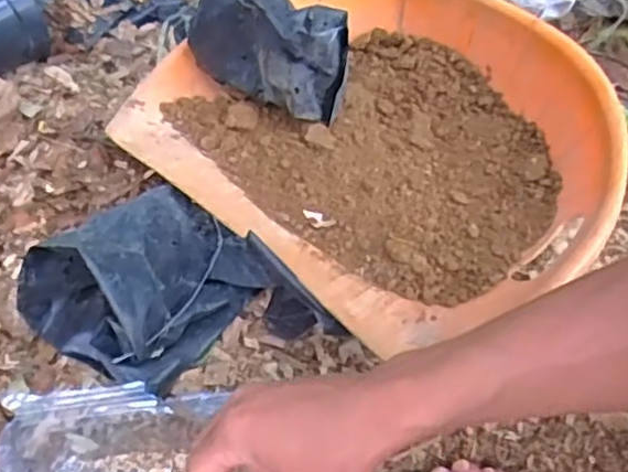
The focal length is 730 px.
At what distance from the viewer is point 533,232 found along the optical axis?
664 mm

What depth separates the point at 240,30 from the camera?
0.678 m

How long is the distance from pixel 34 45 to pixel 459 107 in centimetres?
48.5

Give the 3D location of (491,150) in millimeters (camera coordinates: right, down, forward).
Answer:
(175, -85, 724)

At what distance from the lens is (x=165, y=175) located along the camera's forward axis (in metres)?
0.637

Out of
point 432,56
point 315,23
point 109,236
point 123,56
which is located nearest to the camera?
point 109,236

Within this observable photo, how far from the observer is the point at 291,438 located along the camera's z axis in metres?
0.404

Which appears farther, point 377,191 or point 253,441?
point 377,191

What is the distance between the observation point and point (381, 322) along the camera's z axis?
0.580 meters

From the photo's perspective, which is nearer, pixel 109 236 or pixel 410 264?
pixel 109 236

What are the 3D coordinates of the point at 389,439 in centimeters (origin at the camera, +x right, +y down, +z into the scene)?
(4.0, 10.9, 40.0)

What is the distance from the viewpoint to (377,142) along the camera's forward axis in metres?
0.712

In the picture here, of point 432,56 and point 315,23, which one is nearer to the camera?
point 315,23

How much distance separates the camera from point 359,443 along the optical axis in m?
0.401

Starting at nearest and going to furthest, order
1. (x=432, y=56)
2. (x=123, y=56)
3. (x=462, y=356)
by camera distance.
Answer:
(x=462, y=356)
(x=432, y=56)
(x=123, y=56)

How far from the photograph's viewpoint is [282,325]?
0.607m

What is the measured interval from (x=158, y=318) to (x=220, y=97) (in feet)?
0.957

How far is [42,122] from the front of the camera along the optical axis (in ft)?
2.448

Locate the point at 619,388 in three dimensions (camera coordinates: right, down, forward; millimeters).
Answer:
(163, 81, 403)

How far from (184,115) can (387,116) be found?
209 millimetres

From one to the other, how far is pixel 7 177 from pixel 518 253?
0.479 m

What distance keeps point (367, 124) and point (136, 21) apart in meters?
0.366

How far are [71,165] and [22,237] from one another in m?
0.084
